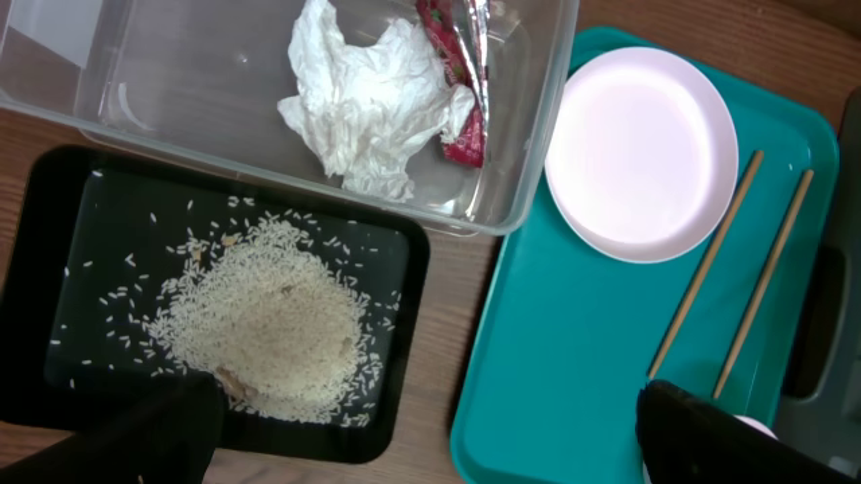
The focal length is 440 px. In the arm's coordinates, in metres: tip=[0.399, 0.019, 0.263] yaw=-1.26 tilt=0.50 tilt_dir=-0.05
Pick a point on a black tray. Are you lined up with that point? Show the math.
Black tray: at (73, 233)
Where the gripper would land: (368, 286)
Gap right in the picture: about -0.217 m
Gap up in the picture: about 0.040 m
Picture right, in the arm's axes = (cos(yaw), sin(yaw)) = (cos(-1.26), sin(-1.26)) = (0.306, -0.952)
Picture up, in the arm's axes = (-sin(yaw), cos(yaw)) = (0.952, 0.306)
Move = gap right * picture right + gap up * picture up = -0.217 * (0.306, -0.952) + 0.040 * (0.952, 0.306) = (-0.028, 0.219) m
New position = tip + move = (0.399, 0.019) + (-0.028, 0.219) = (0.371, 0.238) m
Distance to move = sqrt((-0.028)^2 + 0.219^2) = 0.221 m
Lined up (within 0.02 m)? 0.221 >= 0.02, so no
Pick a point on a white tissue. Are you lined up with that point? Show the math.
White tissue: at (374, 102)
Where the gripper would land: (368, 286)
Gap right in the picture: about 0.002 m
Gap up in the picture: about 0.140 m
Picture right, in the arm's axes = (cos(yaw), sin(yaw)) = (cos(-1.26), sin(-1.26)) = (0.306, -0.952)
Picture up, in the arm's axes = (-sin(yaw), cos(yaw)) = (0.952, 0.306)
Move = gap right * picture right + gap up * picture up = 0.002 * (0.306, -0.952) + 0.140 * (0.952, 0.306) = (0.134, 0.041) m
New position = tip + move = (0.399, 0.019) + (0.134, 0.041) = (0.533, 0.060) m
Distance to move = sqrt(0.134^2 + 0.041^2) = 0.140 m
Lined up (within 0.02 m)? 0.140 >= 0.02, so no
